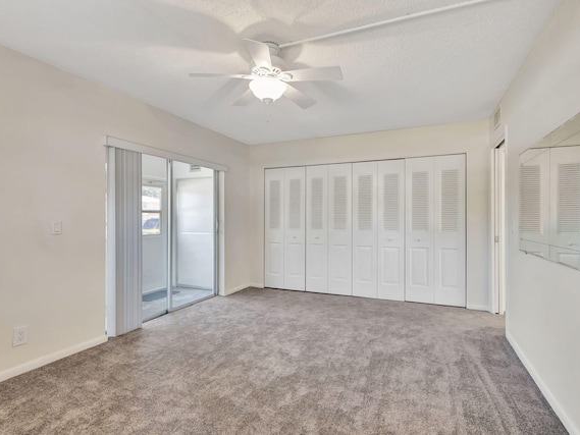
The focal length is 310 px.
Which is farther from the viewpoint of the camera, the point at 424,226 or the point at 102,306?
the point at 424,226

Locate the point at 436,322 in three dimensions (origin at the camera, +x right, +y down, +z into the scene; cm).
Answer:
(169, 121, 349)

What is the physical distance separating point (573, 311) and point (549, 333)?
42 cm

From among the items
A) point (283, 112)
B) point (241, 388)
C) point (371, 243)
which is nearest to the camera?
point (241, 388)

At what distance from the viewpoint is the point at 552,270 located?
75.5 inches

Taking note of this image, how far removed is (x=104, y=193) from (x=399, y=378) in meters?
3.13

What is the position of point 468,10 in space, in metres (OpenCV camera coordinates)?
(1.09, -1.26, 1.84)

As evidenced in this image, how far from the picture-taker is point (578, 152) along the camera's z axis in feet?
5.15

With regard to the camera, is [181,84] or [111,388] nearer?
[111,388]

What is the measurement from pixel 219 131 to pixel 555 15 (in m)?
3.85

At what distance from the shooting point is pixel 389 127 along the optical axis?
14.2ft

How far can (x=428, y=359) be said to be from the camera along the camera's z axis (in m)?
2.59

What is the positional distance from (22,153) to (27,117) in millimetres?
294

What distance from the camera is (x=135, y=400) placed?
2.06 m

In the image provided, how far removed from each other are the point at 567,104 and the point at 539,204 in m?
0.67

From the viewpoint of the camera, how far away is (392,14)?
1877 millimetres

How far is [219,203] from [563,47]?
4154 mm

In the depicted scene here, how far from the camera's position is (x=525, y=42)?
2.14 meters

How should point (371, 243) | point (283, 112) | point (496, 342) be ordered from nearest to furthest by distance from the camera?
point (496, 342) < point (283, 112) < point (371, 243)

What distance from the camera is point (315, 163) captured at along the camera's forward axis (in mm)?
4963

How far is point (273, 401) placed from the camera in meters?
2.03

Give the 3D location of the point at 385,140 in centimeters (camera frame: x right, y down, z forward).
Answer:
(142, -114, 450)

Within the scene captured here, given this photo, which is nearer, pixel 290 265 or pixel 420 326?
pixel 420 326
